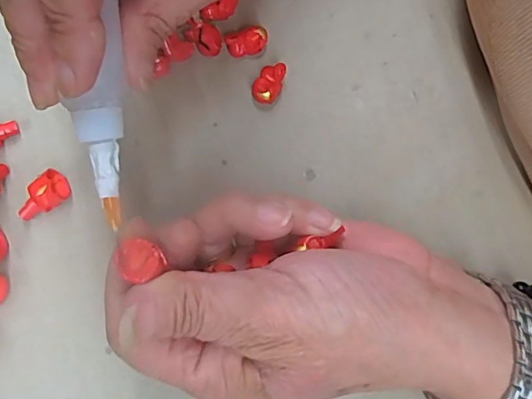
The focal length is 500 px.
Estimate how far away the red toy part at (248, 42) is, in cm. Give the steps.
Endpoints: (223, 41), (268, 41)
Real size ≈ 2.2 cm
Apparent size = 268 - 223 = 45 px
Distance = focal length · real size / apparent size = 500 · 2.2 / 45 = 24.4 cm
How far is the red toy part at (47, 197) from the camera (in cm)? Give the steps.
Endpoints: (18, 215), (67, 179)
Real size ≈ 2.9 cm
Apparent size = √((67 - 18)² + (215 - 179)²) = 61 px
Distance = focal length · real size / apparent size = 500 · 2.9 / 61 = 23.8 cm
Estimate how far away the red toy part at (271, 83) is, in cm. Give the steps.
Endpoints: (277, 62), (266, 105)
Real size ≈ 2.2 cm
Apparent size = √((277 - 266)² + (105 - 62)²) = 44 px
Distance = focal length · real size / apparent size = 500 · 2.2 / 44 = 25.0 cm
